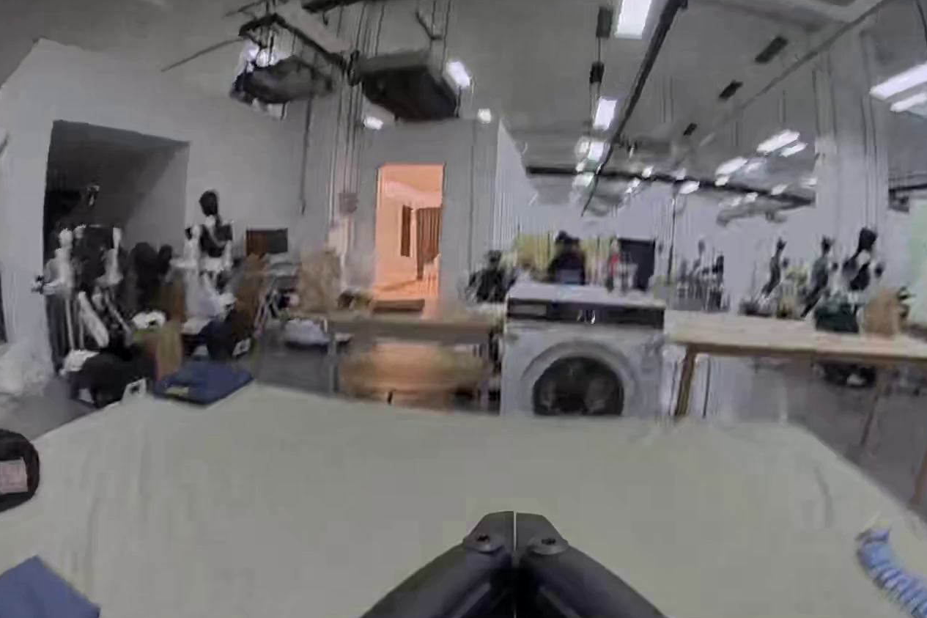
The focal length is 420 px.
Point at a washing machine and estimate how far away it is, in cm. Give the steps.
Location: (579, 347)
Endpoints: (503, 347), (661, 354)
Size in pixels = √((661 - 503)² + (354 - 347)²) = 158 px
Physical size ≈ 57.2 cm
Depth = focal length × physical size / size in pixels = 420 × 57.2 / 158 = 152.1 cm
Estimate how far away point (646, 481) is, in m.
0.765
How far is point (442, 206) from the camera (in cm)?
627.7
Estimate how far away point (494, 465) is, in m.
0.829
